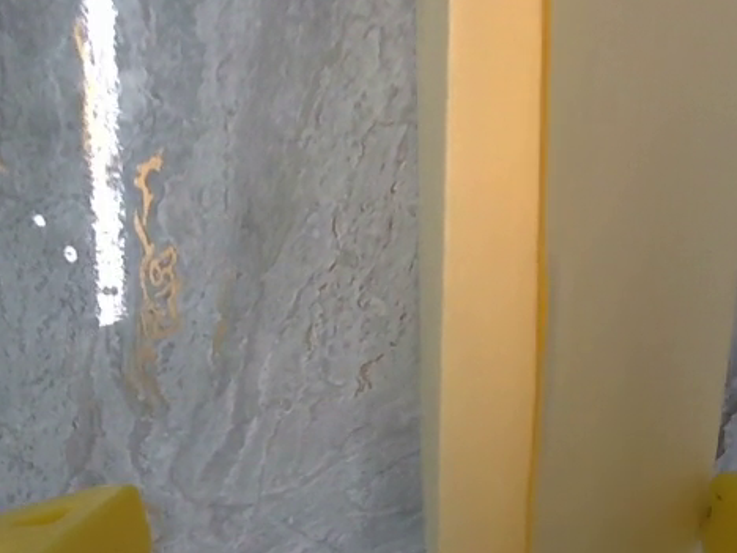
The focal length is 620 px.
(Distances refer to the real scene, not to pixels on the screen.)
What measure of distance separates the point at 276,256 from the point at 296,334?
2.5cm

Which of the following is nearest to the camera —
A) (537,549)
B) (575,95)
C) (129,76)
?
(575,95)

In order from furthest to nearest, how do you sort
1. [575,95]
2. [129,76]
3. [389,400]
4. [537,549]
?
1. [389,400]
2. [129,76]
3. [537,549]
4. [575,95]

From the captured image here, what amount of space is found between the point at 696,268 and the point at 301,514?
0.546 feet

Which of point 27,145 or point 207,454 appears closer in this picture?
point 27,145

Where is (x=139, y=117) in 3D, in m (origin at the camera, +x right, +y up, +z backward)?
(-0.065, 0.045, -0.180)

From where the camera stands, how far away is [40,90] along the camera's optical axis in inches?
7.03

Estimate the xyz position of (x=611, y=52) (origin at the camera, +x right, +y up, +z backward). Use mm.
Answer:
(28, 25, -67)

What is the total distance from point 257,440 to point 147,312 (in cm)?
5.3

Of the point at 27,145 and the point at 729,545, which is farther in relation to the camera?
the point at 27,145

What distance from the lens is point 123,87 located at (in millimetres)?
178

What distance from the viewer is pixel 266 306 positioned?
0.192m

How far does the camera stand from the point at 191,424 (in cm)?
20.0

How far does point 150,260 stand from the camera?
0.189 meters

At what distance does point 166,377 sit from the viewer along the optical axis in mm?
197

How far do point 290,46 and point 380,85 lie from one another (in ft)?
0.090

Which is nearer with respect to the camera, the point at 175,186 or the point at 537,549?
the point at 537,549

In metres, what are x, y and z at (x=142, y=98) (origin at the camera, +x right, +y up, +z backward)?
(-0.064, 0.050, -0.179)

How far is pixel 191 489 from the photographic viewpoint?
205 mm

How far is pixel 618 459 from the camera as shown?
80 millimetres

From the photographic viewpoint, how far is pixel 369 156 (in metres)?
0.182

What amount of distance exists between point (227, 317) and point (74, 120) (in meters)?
0.071

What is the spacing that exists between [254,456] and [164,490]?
0.104 ft
